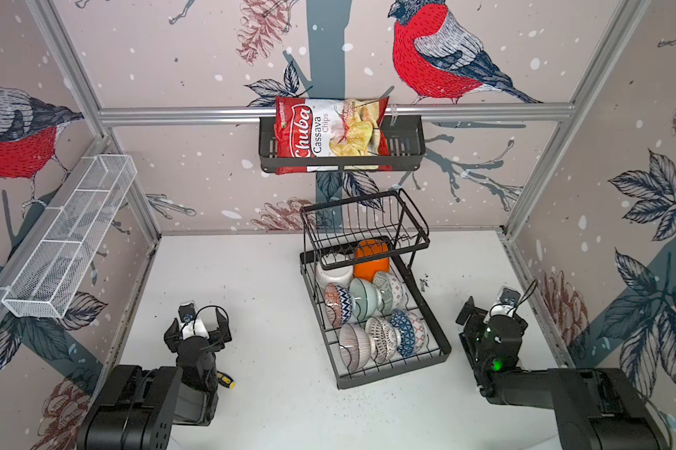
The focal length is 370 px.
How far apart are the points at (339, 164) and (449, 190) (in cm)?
45.1
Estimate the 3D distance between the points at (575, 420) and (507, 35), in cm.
81.3
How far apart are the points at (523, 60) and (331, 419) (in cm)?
95.4
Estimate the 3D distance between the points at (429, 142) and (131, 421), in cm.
95.5
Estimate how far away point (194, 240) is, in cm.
123.3
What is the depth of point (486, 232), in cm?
123.1
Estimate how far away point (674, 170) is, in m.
0.689
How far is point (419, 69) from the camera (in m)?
0.899
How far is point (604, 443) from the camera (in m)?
0.445
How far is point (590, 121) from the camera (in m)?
0.922
